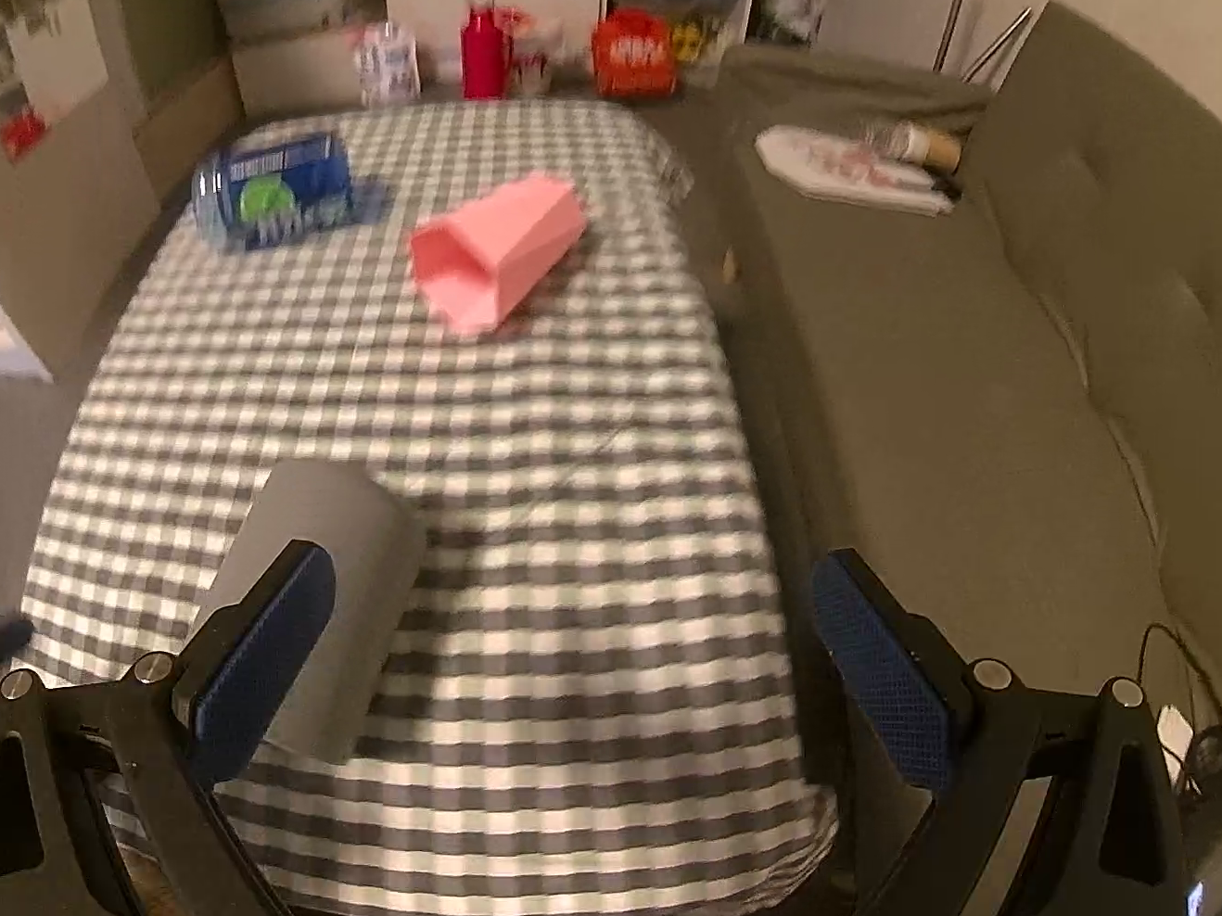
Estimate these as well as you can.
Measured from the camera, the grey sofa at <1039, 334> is 0.64 meters away.
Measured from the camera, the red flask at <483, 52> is 1.31 meters away.
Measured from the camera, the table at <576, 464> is 0.26 meters away.
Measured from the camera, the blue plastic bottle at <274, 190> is 0.32 meters away.
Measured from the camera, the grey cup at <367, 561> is 0.18 meters away.
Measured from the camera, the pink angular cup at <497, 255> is 0.27 meters away.
